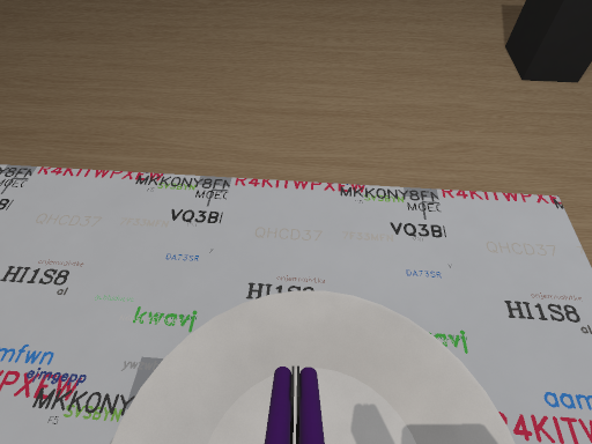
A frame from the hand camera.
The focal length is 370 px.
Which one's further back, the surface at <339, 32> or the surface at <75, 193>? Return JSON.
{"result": "surface at <339, 32>"}
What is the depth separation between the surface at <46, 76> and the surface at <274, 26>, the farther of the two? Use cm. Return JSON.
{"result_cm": 37}
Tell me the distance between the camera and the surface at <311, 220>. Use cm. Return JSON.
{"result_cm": 32}
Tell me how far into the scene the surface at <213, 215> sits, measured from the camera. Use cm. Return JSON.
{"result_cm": 32}
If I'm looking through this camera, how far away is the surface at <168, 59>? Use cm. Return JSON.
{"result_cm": 225}
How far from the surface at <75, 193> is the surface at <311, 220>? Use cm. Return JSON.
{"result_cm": 22}
